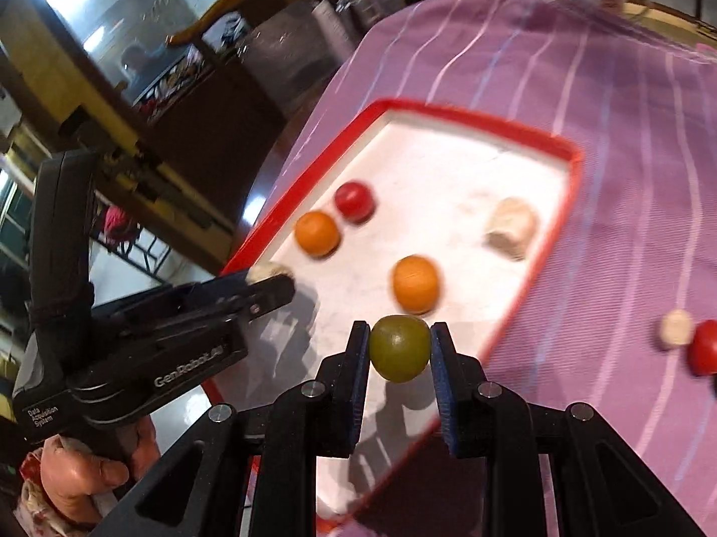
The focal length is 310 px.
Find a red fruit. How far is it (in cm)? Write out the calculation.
Position in the image: (355, 202)
Edge pixels: (343, 184), (367, 218)
Size in the image = sqrt((367 - 343)**2 + (218 - 184)**2) = 42 px
Actual size ~ 3.2 cm
Depth = focal length * actual size / size in the image = 310 * 3.2 / 42 = 23.6 cm
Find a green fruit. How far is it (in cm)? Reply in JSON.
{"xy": [399, 339], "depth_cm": 10.7}
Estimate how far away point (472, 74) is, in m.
0.269
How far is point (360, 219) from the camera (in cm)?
24.6
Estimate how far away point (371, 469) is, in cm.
14.9
